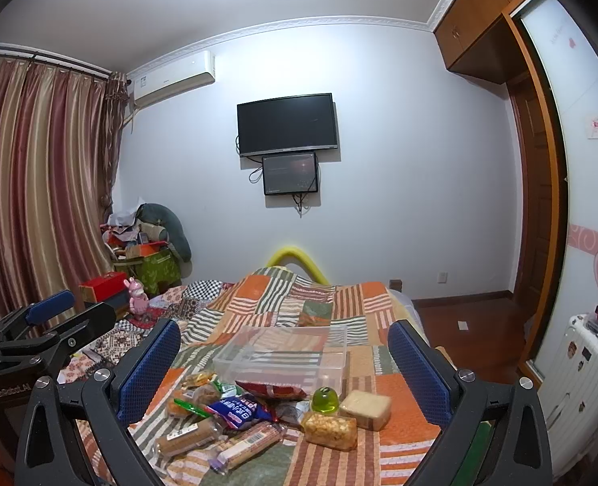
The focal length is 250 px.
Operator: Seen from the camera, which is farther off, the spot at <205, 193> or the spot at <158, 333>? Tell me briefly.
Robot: the spot at <205, 193>
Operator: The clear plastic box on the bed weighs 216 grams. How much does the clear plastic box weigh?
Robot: The clear plastic box weighs 216 grams.
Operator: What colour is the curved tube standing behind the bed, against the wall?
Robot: Yellow
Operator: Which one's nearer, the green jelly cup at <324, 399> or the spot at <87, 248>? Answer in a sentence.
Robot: It looks like the green jelly cup at <324, 399> is nearer.
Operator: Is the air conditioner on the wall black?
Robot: No, it's white.
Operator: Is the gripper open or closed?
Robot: The gripper is open.
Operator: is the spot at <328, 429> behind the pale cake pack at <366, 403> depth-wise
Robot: no
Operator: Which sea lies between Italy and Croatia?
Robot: The Adriatic Sea lies between Italy and Croatia.
